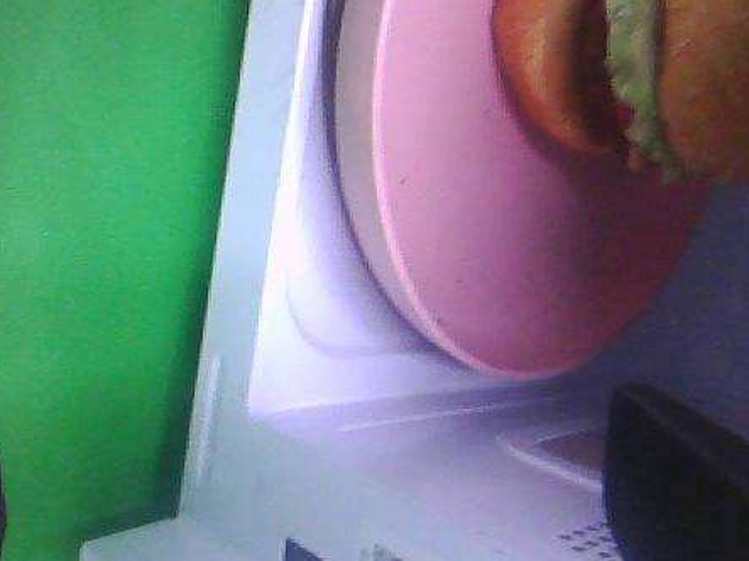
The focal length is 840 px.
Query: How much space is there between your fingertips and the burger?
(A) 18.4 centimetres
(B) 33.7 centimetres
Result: (A)
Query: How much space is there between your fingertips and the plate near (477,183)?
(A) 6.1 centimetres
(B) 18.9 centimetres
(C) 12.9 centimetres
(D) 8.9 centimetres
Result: (B)
